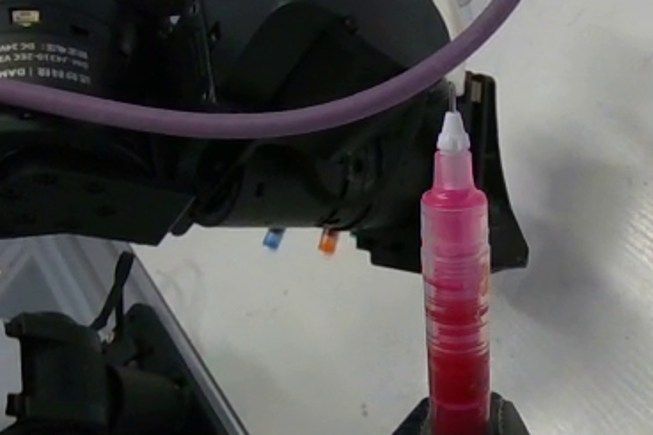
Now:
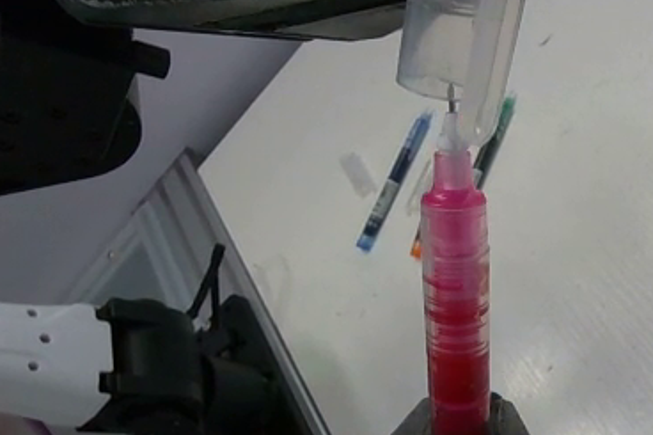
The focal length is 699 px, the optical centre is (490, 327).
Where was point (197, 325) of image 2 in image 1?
[102, 338]
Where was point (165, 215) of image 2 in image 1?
hidden
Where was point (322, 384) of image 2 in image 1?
[237, 386]
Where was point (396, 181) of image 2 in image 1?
hidden
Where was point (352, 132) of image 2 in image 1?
hidden
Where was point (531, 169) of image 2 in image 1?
hidden
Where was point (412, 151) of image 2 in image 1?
hidden
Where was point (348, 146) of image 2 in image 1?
hidden
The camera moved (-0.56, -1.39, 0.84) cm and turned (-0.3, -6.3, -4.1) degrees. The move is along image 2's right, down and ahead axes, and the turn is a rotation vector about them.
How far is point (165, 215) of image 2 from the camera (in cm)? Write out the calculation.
Same point in image 1: hidden, so can't triangulate
Estimated depth: about 68.4 cm
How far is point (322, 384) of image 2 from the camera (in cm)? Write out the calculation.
Same point in image 1: (237, 386)
Lens distortion: small
Without the rotation = (237, 386) rotated by (0.3, 6.3, 4.1) degrees = (318, 365)
Shift in y = 365 - 384 = -19 px
Pixels from centre = 365 - 327 = 38 px
Depth = (focal length * move down - pixels from centre * move ahead) / shift = (699 * (-1.39) - 38 * 0.84) / (-19) = (-971.61 - 31.92) / (-19) = -1003.53 / (-19) = 52.8 cm
